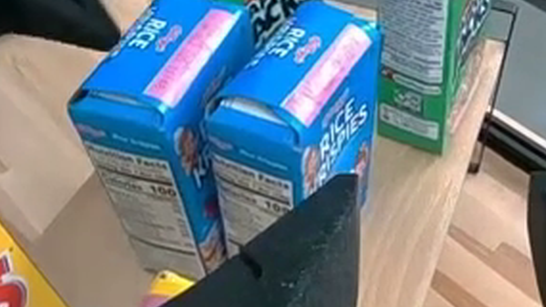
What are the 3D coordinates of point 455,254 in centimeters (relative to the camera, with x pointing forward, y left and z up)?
(48.0, -14.3, -7.9)

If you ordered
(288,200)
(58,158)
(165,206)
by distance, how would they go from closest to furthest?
(288,200) → (165,206) → (58,158)

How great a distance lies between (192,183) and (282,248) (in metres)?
0.183

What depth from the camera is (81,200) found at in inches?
14.36

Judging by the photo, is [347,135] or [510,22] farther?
[510,22]

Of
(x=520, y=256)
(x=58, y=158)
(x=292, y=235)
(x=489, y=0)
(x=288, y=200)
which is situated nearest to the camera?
(x=292, y=235)

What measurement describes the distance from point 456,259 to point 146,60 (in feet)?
1.062

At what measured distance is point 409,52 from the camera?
0.994 ft

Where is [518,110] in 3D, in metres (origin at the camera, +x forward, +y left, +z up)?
(1.648, -0.684, 0.116)

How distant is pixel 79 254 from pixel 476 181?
12.75 inches

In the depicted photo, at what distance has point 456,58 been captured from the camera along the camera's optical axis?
0.311 meters

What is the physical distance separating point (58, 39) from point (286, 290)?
29.1cm

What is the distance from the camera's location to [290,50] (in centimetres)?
23.6

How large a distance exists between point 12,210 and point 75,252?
0.770ft

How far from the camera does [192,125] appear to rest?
0.242 metres

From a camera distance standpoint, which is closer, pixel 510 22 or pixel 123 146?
pixel 123 146

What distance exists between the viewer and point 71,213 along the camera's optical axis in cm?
36.0

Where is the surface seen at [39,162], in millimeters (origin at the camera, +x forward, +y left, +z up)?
(583, 195, -5)

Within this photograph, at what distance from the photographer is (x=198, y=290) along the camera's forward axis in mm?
69

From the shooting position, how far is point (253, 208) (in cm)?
25.9

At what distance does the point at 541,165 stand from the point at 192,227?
347mm

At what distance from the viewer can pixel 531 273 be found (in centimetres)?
46.1
